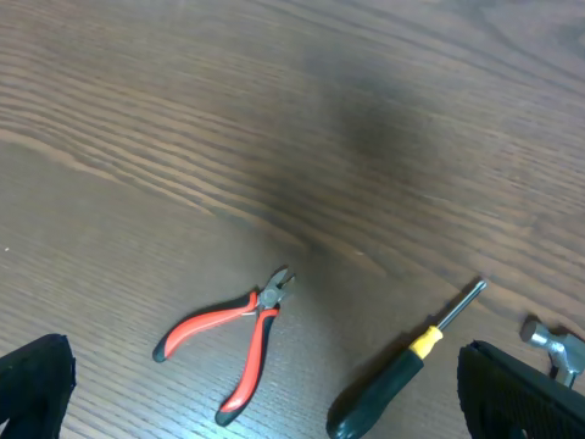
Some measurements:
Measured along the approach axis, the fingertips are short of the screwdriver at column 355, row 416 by 100 mm.
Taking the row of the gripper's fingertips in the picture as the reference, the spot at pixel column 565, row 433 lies below it.
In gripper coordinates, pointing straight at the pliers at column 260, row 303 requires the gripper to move down.
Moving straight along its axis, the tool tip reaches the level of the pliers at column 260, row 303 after 154 mm.
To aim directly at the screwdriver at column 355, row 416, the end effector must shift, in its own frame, down.
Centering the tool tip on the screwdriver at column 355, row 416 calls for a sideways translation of 57 mm to the right.
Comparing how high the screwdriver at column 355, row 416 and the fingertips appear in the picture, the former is lower.
